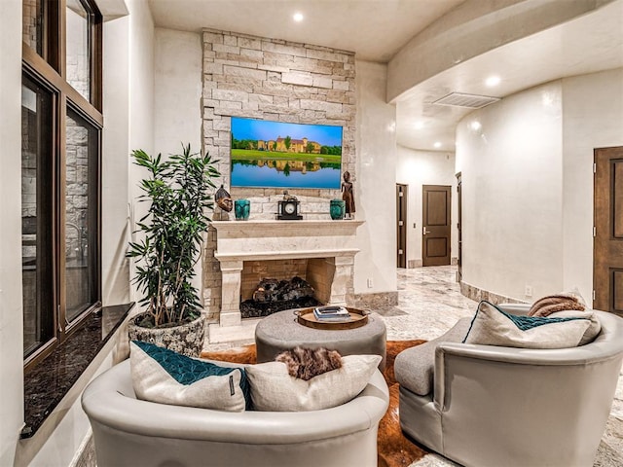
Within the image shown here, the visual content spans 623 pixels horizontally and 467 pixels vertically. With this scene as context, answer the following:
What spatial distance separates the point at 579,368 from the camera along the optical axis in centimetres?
154

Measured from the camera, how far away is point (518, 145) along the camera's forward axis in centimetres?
468

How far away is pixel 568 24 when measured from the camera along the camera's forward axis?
2.94 m

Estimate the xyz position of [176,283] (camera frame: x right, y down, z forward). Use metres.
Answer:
(-1.04, 0.39, 2.76)

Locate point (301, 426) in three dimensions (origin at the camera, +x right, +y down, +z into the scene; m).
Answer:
(-0.03, 0.53, 0.98)

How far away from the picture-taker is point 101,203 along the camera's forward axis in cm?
268

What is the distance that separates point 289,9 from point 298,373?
384 cm

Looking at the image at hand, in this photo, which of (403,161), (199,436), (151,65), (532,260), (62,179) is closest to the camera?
(199,436)

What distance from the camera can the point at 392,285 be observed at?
16.8ft

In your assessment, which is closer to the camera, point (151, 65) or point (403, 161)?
point (151, 65)

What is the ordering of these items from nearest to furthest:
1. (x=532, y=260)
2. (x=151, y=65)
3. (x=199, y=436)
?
(x=199, y=436)
(x=151, y=65)
(x=532, y=260)

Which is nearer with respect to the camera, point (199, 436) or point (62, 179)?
point (199, 436)

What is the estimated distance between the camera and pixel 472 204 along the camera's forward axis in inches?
223

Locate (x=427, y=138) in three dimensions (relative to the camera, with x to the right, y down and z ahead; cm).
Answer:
(246, -201, 758)

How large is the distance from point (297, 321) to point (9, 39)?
2.22 m

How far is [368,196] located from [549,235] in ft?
7.39

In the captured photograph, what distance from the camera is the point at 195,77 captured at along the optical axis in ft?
13.8

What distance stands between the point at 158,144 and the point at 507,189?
4.50 meters

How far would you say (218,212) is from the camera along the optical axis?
425 cm

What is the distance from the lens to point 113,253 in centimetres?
269

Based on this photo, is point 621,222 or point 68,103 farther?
point 621,222

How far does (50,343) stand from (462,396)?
6.69 ft

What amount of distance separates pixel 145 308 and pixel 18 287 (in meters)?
2.26
